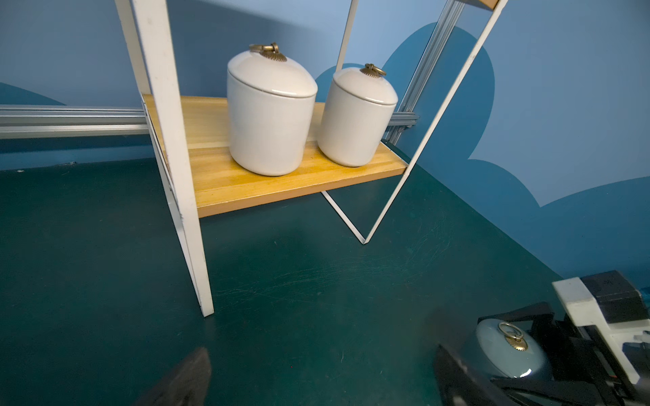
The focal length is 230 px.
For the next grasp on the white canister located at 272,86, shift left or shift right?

left

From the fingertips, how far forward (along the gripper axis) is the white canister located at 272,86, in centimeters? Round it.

13 cm

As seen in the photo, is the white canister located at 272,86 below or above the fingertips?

above

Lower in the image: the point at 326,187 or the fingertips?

the fingertips

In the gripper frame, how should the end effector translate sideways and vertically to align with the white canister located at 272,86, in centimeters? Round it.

left 4 cm / up 9 cm

